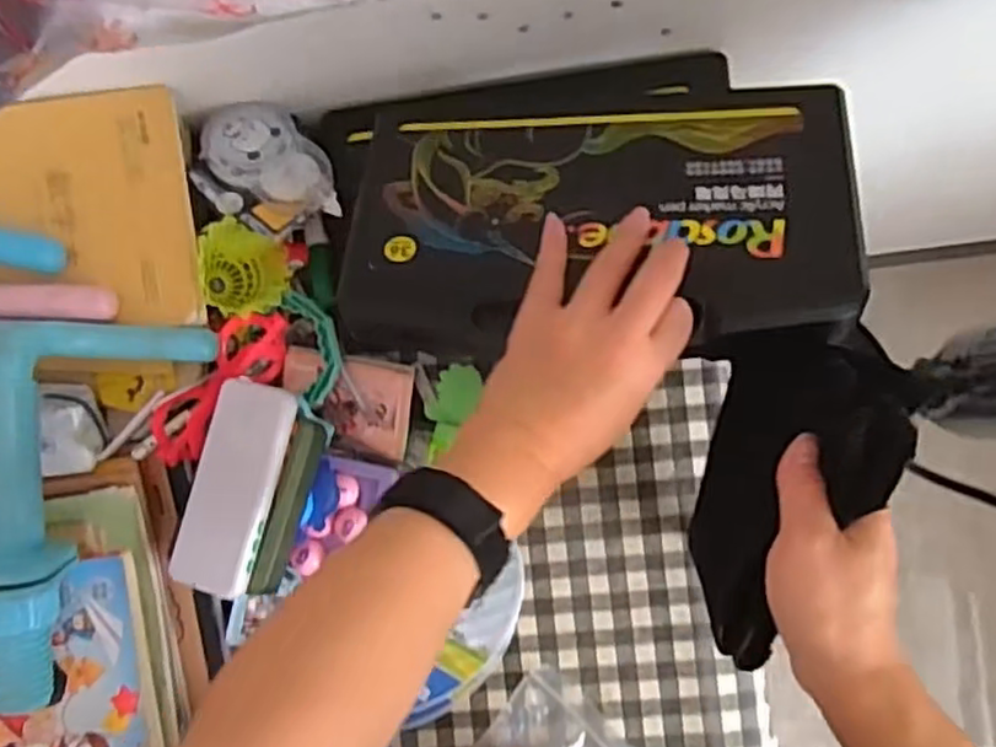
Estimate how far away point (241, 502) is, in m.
0.494
